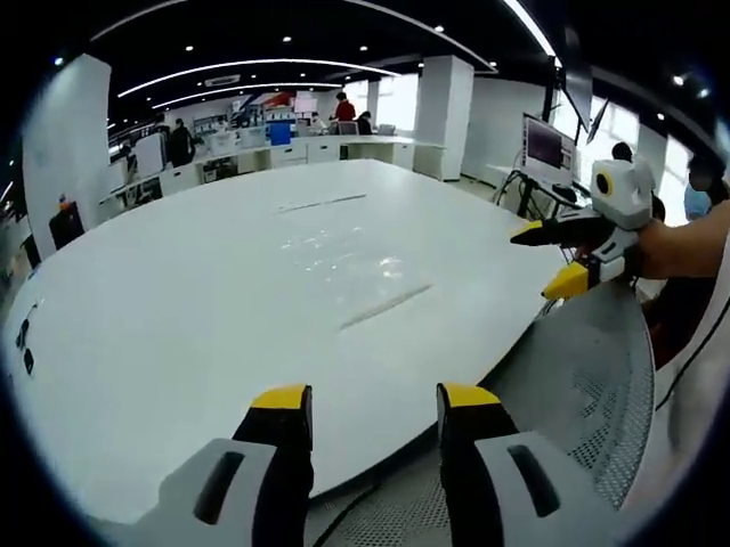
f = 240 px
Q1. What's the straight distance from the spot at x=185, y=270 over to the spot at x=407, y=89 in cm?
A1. 591.1 cm

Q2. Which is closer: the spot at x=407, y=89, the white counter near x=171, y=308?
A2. the white counter near x=171, y=308

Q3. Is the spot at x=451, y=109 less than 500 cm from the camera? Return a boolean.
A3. true

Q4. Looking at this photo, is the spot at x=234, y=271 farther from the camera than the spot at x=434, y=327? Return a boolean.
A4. true

